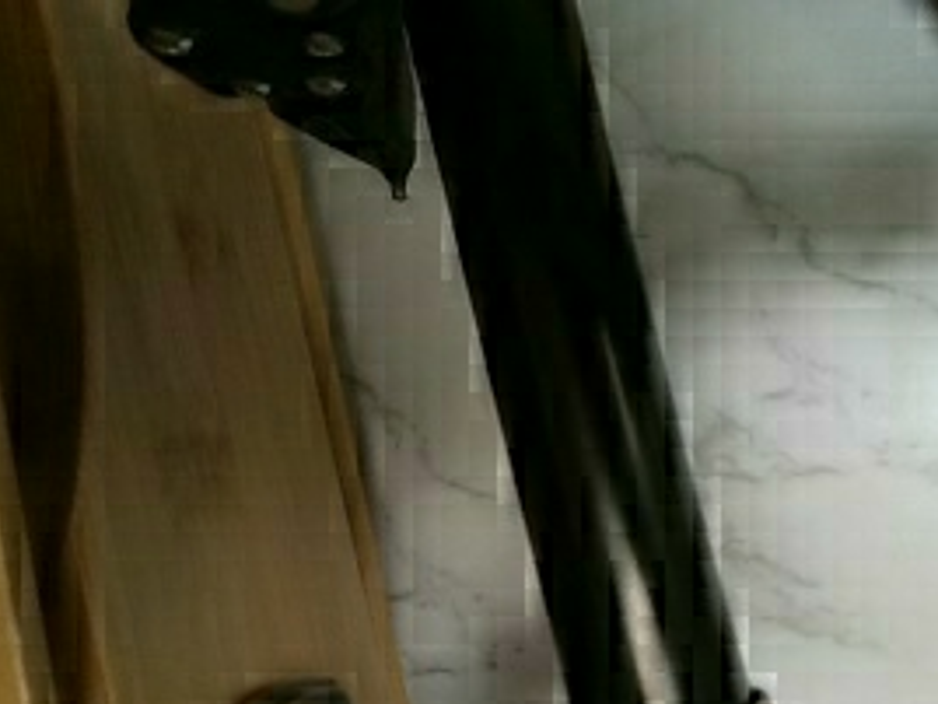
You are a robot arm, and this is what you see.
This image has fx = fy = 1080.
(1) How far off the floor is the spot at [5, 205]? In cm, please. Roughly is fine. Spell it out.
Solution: Twelve centimetres
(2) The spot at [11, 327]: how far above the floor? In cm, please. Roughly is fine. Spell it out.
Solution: Thirteen centimetres
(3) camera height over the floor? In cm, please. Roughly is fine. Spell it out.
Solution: Twenty-two centimetres
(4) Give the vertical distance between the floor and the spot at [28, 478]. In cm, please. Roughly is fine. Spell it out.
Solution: Thirteen centimetres
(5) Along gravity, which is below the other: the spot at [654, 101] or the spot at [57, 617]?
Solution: The spot at [654, 101]
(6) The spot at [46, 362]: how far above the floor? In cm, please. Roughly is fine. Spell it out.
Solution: Twelve centimetres
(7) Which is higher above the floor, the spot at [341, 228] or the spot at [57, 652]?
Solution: The spot at [57, 652]
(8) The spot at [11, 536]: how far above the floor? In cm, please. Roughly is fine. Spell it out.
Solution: Thirteen centimetres
